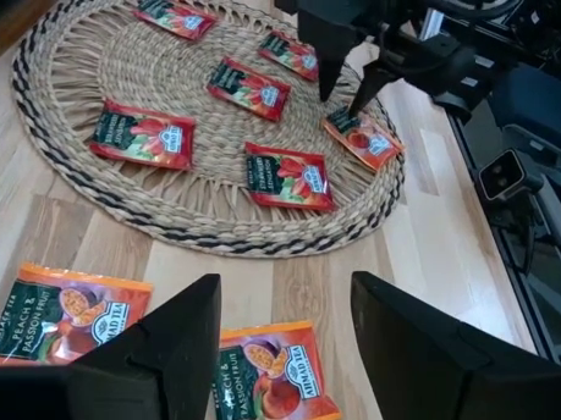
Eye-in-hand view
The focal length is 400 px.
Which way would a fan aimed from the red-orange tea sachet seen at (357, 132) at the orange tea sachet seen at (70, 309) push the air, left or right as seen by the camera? left
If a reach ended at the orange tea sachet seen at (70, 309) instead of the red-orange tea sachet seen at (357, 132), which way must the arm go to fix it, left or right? right
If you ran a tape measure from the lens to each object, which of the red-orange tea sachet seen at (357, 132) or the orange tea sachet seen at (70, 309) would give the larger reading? the red-orange tea sachet
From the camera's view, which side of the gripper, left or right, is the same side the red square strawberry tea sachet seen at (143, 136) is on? left
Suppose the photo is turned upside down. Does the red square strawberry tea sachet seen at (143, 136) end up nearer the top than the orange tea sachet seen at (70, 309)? no
